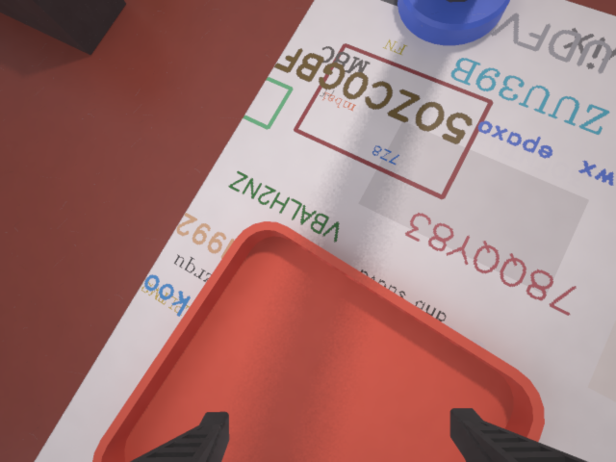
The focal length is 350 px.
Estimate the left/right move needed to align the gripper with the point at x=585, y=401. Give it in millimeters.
right: 174 millimeters
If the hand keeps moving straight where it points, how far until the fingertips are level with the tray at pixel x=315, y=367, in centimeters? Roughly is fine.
approximately 13 centimeters
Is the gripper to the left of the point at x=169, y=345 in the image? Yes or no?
no
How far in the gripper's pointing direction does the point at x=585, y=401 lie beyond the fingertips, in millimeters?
approximately 111 millimeters
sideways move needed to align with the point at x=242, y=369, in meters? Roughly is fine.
left: 0.06 meters
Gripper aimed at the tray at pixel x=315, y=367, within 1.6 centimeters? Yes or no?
no
